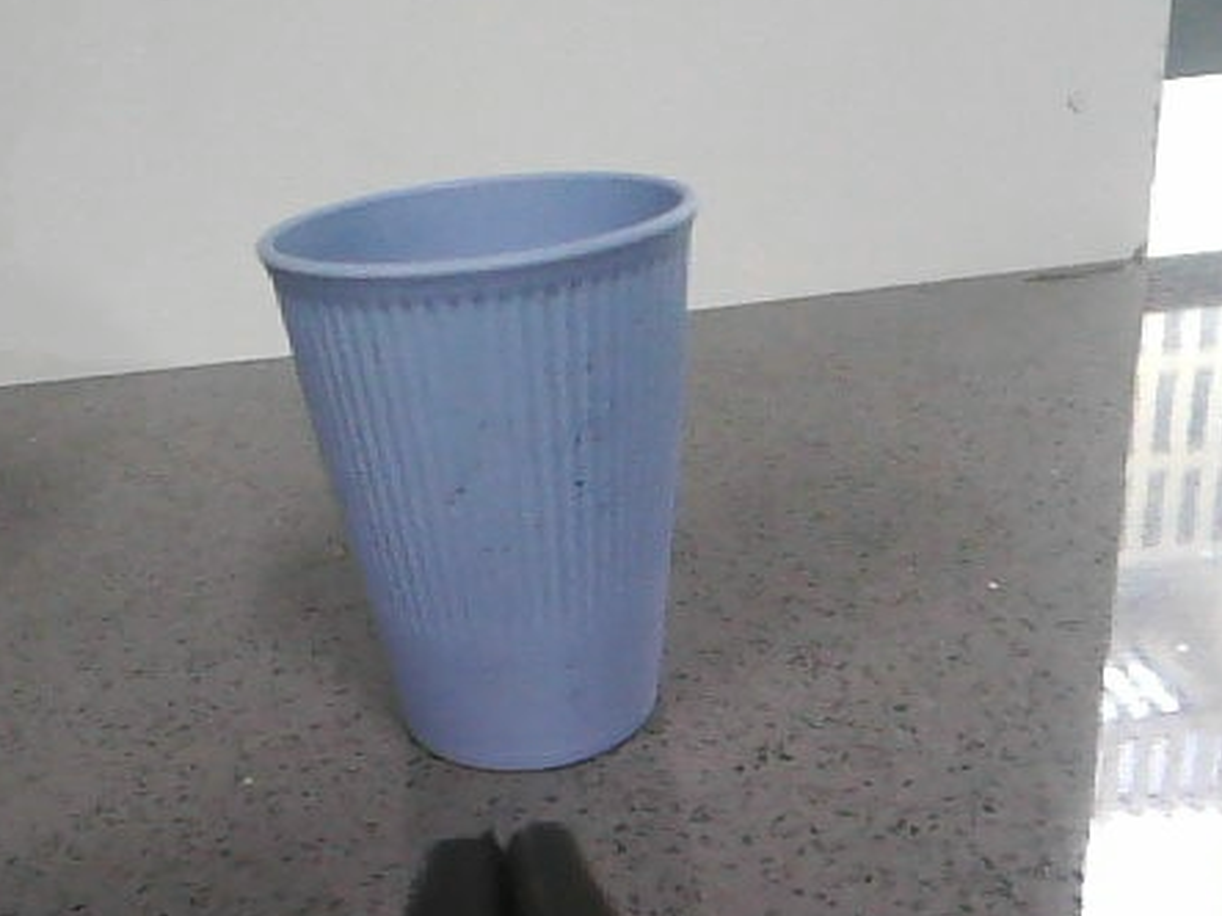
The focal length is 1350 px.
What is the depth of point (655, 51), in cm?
53.8
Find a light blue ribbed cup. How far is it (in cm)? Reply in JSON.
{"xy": [489, 326], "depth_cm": 22.4}
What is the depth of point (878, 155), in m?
0.558
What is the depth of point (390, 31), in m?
0.530
